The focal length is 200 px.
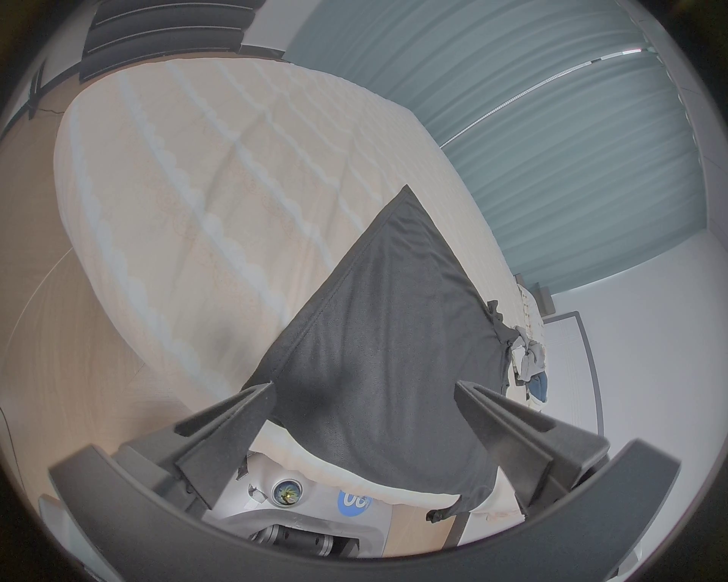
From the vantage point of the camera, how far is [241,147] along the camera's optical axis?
0.522 ft

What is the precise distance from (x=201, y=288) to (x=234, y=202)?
0.265 feet

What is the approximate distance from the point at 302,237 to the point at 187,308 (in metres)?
0.117

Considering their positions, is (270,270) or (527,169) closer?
(270,270)

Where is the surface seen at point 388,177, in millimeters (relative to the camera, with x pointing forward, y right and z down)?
(347, 51, -222)

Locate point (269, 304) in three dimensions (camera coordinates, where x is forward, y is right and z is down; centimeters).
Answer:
(14.5, -7.2, 1.0)

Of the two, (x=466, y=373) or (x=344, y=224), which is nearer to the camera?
(x=344, y=224)

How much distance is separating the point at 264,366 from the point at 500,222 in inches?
71.11

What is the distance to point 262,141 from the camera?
179mm

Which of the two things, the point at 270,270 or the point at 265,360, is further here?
the point at 270,270

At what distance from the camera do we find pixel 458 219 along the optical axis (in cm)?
58.5

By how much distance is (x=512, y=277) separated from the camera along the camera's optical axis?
1233 mm

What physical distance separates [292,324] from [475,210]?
1.147 metres

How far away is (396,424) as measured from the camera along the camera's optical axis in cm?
18.1

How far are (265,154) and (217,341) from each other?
0.652 feet

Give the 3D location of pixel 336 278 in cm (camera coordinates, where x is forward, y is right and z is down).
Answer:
(19.3, -2.6, -1.3)

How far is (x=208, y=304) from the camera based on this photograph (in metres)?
0.115

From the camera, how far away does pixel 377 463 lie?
15.4cm

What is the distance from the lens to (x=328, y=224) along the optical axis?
210mm

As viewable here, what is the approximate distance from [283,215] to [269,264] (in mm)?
55

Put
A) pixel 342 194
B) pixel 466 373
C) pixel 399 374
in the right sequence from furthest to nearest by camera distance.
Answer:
pixel 466 373, pixel 342 194, pixel 399 374

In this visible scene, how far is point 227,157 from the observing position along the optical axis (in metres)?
0.146

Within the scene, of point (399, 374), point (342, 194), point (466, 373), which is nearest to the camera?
point (399, 374)
